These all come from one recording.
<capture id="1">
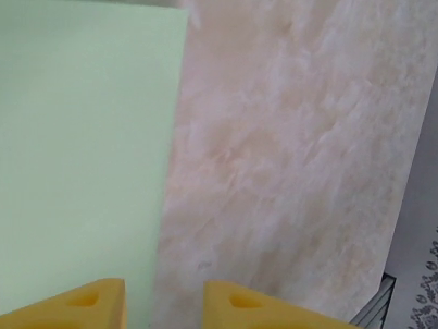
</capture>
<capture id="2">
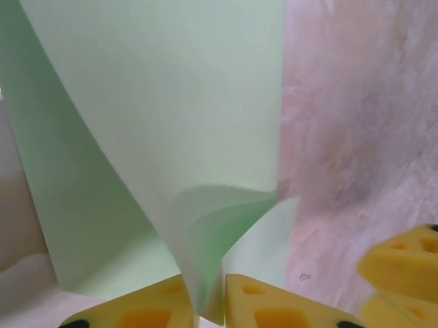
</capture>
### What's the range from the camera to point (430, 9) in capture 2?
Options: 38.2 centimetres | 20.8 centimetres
20.8 centimetres

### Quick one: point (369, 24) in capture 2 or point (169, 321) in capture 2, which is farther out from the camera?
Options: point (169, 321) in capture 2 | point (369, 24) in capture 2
point (369, 24) in capture 2

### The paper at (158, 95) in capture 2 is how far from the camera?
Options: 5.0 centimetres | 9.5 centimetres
9.5 centimetres

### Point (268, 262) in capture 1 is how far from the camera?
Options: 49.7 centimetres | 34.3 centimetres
34.3 centimetres

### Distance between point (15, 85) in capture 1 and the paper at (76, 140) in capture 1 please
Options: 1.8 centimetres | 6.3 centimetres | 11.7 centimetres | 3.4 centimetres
3.4 centimetres

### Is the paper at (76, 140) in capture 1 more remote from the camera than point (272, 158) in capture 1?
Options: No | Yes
No

